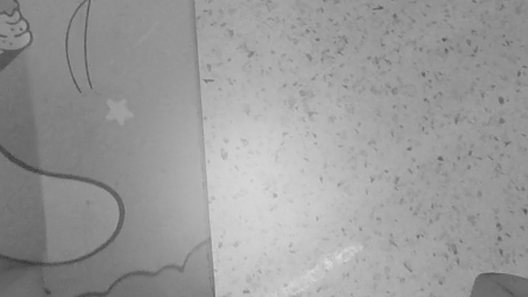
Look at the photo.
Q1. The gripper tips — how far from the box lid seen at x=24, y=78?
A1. 65 mm.

